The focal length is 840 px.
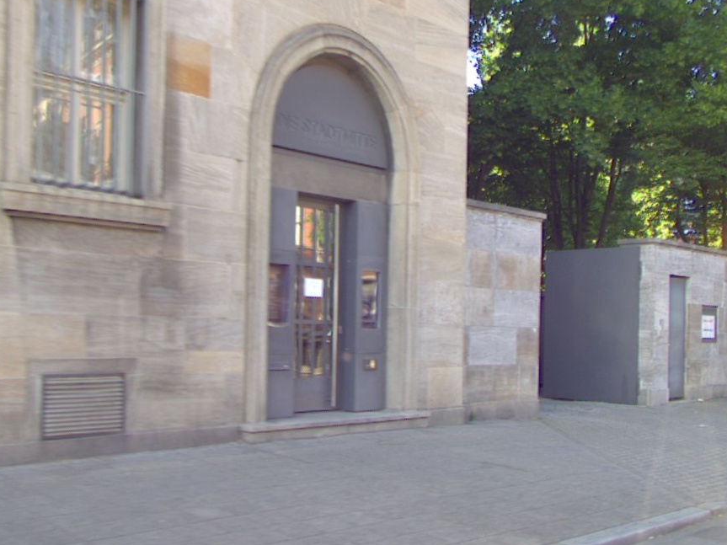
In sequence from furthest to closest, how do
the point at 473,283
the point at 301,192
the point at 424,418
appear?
1. the point at 473,283
2. the point at 424,418
3. the point at 301,192

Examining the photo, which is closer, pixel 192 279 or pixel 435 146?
pixel 192 279

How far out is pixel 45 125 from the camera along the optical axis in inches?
296

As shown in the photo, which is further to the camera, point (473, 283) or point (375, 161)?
point (473, 283)

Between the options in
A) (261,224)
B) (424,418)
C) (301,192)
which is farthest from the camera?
(424,418)

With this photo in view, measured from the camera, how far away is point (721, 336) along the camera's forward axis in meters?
18.9

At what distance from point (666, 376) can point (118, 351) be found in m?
12.5

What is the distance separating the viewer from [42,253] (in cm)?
715

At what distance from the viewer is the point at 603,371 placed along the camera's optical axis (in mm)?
17370

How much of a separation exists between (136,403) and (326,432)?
7.97 feet

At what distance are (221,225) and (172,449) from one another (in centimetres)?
229

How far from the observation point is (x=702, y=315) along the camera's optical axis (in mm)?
18396

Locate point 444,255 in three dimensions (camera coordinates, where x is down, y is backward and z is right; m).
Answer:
(-0.20, -11.37, 1.04)

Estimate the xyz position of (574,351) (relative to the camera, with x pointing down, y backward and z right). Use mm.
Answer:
(1586, -17820, 4279)

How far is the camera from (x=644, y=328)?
16.9 metres

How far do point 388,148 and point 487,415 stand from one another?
4091 mm

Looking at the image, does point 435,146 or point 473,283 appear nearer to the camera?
point 435,146

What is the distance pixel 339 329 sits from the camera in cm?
1053

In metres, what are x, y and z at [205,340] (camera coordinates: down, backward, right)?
(0.67, -8.42, -1.62)

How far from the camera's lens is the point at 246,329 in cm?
884

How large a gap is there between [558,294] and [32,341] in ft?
43.0

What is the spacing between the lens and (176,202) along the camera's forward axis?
26.9 feet

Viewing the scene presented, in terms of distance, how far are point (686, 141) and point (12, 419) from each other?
16401mm
